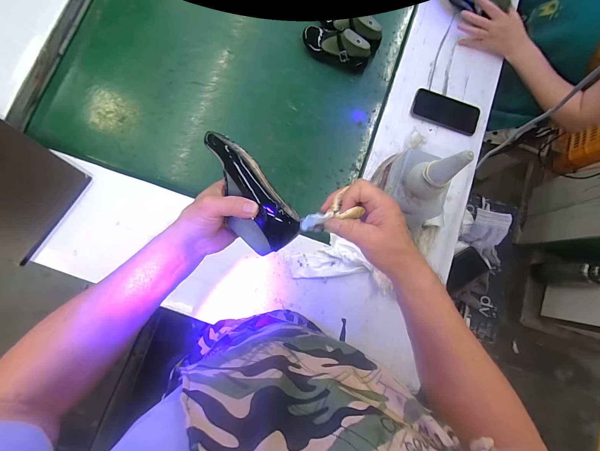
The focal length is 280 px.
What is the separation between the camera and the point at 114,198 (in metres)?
0.652

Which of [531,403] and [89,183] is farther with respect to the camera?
[531,403]

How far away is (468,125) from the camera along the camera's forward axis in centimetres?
68.8

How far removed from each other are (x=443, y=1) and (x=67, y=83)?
100.4cm

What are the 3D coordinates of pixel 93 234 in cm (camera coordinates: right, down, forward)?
(-46.5, 2.1, 64.0)

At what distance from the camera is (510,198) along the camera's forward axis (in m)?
1.483

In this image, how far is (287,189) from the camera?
0.706 m

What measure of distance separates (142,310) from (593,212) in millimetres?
1528

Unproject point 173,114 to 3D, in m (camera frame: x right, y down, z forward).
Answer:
(-0.334, -0.292, 0.752)

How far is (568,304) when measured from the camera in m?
1.262

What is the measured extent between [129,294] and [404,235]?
1.055 feet

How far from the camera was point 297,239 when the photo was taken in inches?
25.14

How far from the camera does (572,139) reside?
1.387m

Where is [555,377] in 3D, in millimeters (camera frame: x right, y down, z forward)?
(1177, 700, 1308)

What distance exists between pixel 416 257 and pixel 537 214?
1.437 m

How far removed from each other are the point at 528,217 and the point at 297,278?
138.0 centimetres

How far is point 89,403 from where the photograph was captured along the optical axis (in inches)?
36.95

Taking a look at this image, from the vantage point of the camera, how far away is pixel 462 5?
2.337 ft

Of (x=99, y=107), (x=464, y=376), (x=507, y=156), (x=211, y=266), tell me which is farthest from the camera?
(x=507, y=156)

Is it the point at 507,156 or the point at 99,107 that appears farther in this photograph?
the point at 507,156

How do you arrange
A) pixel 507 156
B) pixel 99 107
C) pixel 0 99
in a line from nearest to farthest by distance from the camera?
1. pixel 99 107
2. pixel 0 99
3. pixel 507 156

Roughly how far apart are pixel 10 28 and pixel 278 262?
0.974 meters

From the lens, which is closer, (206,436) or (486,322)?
(206,436)
